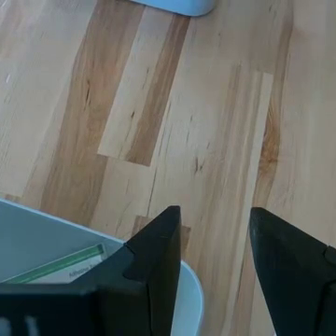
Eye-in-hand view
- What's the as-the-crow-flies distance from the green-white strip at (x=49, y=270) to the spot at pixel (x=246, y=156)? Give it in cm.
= 17.6
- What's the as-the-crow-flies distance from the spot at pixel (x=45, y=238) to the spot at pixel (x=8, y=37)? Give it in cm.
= 18.0
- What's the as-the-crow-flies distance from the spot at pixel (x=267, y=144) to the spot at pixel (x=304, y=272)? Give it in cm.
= 20.4
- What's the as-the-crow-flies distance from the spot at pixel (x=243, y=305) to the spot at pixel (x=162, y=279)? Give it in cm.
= 18.2
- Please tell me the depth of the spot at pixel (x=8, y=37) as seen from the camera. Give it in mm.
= 277
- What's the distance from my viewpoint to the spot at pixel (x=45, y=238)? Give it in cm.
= 22.9
